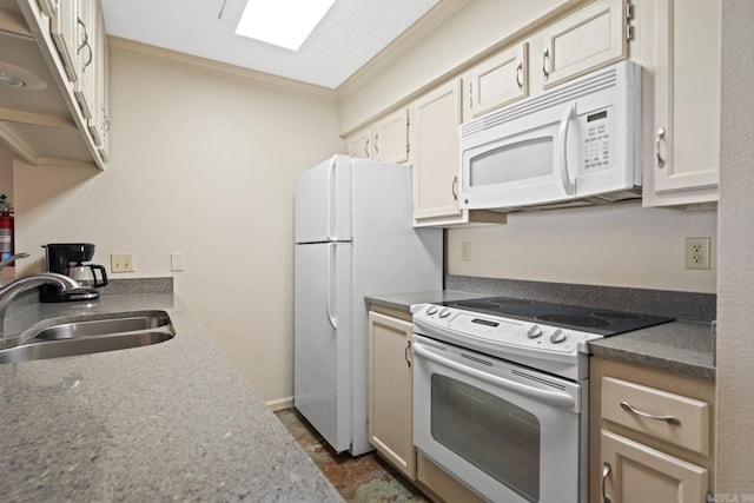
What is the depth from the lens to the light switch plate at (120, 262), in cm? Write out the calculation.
Edges: (110, 263), (134, 263)
Actual size across the line of sight ≈ 14.3 cm
Size in pixels = 134 - 110 = 24 px
Focal length ≈ 390 px
Distance from the camera = focal length × actual size / size in pixels = 390 × 14.3 / 24 = 232.4 cm
